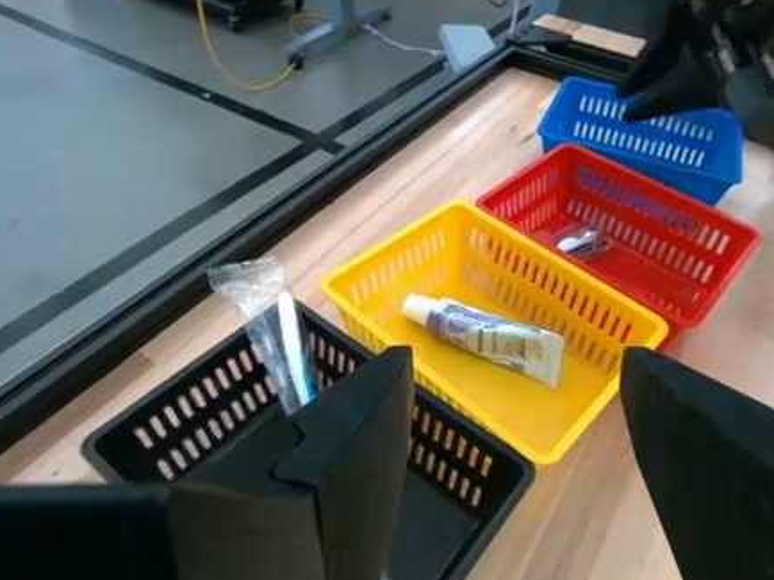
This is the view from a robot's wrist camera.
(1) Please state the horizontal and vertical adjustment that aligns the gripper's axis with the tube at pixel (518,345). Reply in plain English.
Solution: The sideways and vertical offset from the gripper's axis to the tube at pixel (518,345) is 1.7 cm right and 9.2 cm down.
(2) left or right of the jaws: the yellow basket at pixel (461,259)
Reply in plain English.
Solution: Relative to my fingers, the yellow basket is on my left.
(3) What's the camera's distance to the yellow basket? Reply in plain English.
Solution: The yellow basket has a depth from the camera of 37.8 cm.
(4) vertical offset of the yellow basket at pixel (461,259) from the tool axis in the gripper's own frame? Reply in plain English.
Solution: In the gripper frame, the vertical correction needed to align with the yellow basket at pixel (461,259) is 6.4 cm down.
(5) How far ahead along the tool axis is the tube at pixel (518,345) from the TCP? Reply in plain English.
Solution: The forward distance from the fingertips along the tool axis to the tube at pixel (518,345) is 19.7 cm.
